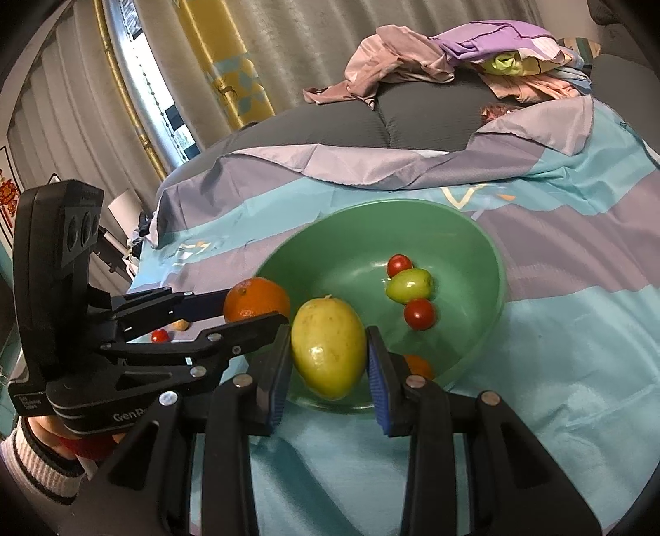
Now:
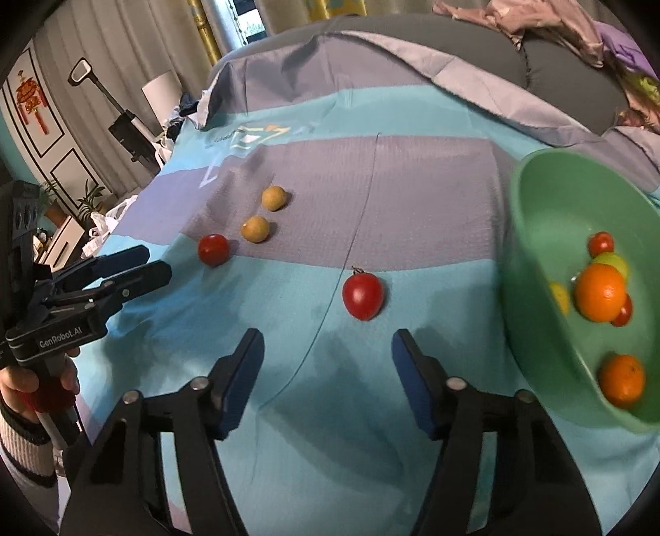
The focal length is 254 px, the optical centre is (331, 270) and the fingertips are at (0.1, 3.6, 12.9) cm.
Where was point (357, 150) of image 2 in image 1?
[234, 259]
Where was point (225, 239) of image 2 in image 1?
[165, 331]
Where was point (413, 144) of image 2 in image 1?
[266, 245]
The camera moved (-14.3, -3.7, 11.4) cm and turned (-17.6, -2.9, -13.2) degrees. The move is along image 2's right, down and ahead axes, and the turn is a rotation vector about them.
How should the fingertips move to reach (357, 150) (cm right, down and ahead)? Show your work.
In image 1: (234, 259)
Lens distortion: too large to triangulate
Depth by eye ≈ 25.7 cm
Right of the camera ≈ 2.8 cm
Down from the camera ≈ -13.2 cm
From the fingertips = (right, down, depth) - fingertips = (2.8, -13.2, 25.7) - (0.1, 3.6, 12.9) = (2.7, -16.8, 12.8) cm
Is that point where the fingertips would close? no
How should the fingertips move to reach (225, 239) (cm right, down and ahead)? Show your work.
In image 1: (165, 331)
Lens distortion: too large to triangulate
Depth by eye ≈ 23.1 cm
Right of the camera ≈ -10.4 cm
Down from the camera ≈ -3.0 cm
From the fingertips = (right, down, depth) - fingertips = (-10.4, -3.0, 23.1) - (0.1, 3.6, 12.9) = (-10.5, -6.6, 10.2) cm
Is that point where the fingertips would close? no
